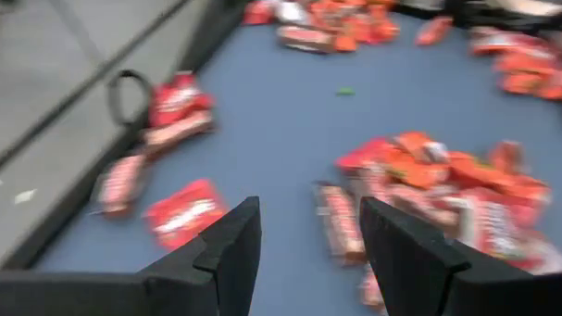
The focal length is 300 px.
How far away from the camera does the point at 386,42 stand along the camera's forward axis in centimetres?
53.6

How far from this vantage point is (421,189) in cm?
34.3

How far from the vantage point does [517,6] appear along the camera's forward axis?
0.577 m

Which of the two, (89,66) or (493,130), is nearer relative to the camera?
(493,130)

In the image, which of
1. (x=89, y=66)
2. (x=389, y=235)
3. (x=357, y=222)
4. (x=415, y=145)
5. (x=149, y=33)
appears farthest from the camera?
(x=149, y=33)

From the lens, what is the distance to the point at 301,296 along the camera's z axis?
0.291 metres

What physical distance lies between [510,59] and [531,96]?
72 mm

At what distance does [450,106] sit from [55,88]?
187.0 centimetres

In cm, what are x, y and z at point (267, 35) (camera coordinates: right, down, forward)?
(-2.4, -21.6, 53.3)

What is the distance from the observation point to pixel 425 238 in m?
0.071

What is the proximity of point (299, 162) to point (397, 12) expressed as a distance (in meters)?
0.417

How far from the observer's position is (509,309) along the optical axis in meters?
0.043

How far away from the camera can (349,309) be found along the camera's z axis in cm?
28.6

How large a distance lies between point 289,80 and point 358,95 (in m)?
0.109

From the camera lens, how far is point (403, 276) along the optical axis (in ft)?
0.244

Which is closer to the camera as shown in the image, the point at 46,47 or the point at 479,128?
the point at 479,128

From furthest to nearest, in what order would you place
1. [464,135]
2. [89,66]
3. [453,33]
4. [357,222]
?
1. [89,66]
2. [453,33]
3. [464,135]
4. [357,222]

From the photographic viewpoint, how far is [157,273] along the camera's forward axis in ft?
0.188

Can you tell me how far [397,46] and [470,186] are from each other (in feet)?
0.960

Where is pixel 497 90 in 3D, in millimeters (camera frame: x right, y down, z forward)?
(346, -108, 472)

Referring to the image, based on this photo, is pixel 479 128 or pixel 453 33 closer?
pixel 479 128

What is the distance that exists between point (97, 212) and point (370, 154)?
32.9cm

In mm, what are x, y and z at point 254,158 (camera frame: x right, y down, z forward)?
(-34, 1, 383)
